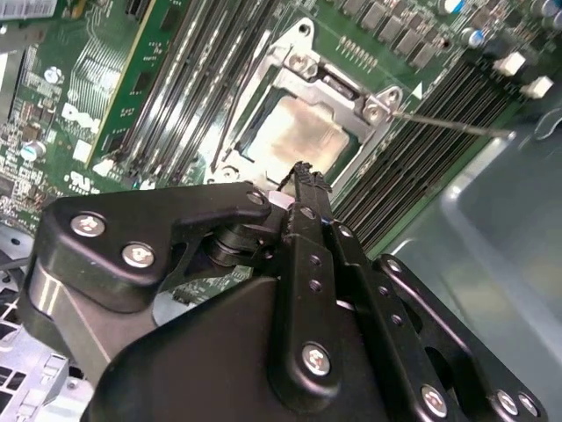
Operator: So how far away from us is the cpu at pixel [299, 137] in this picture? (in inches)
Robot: 7.1 in
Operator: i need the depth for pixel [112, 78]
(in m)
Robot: 0.171 m
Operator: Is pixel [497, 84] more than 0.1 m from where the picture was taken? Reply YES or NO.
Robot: YES
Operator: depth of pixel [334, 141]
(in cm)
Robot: 18.3 cm
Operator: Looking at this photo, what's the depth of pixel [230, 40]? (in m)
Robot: 0.162 m
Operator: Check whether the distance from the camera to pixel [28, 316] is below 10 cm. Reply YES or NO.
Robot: YES
